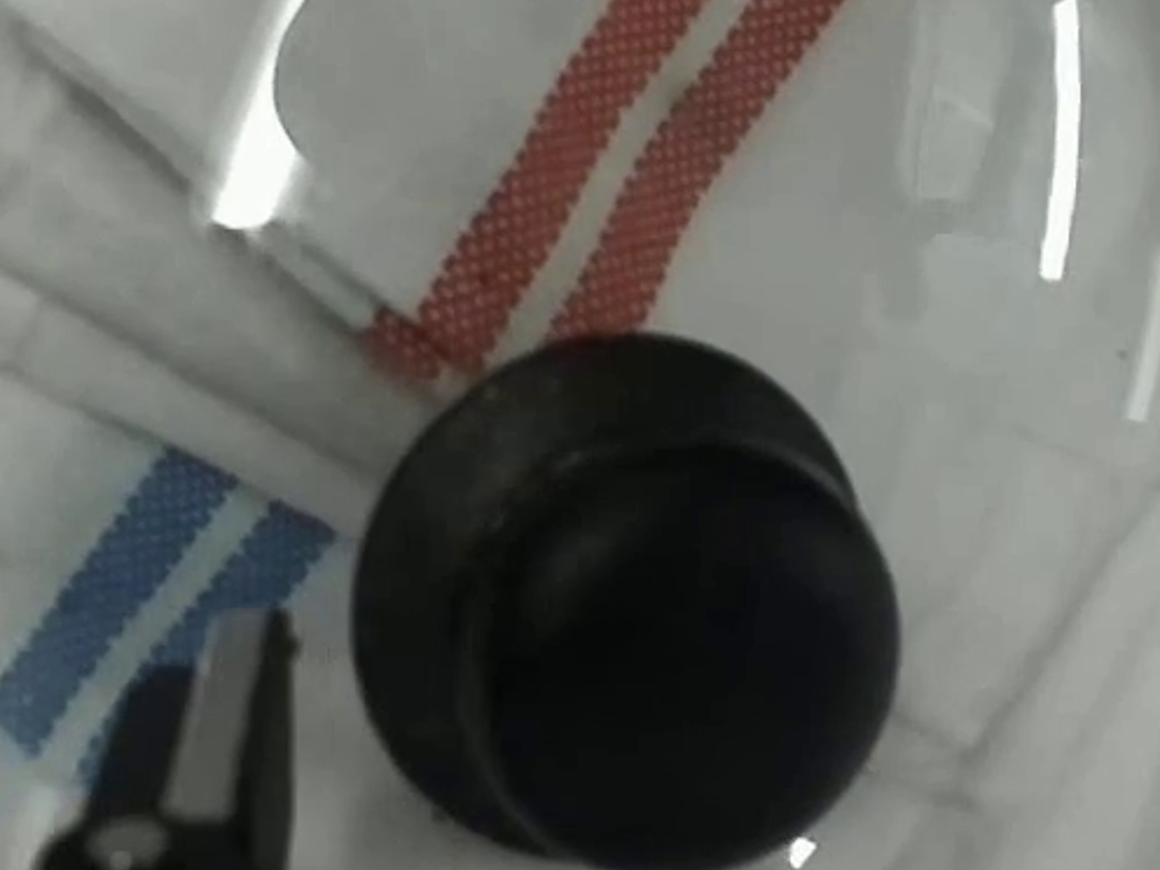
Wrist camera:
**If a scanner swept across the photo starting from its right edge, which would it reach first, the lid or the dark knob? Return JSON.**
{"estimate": "the dark knob"}

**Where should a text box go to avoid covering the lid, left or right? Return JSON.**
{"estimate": "right"}

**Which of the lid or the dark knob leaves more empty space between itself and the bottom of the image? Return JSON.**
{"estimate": "the lid"}

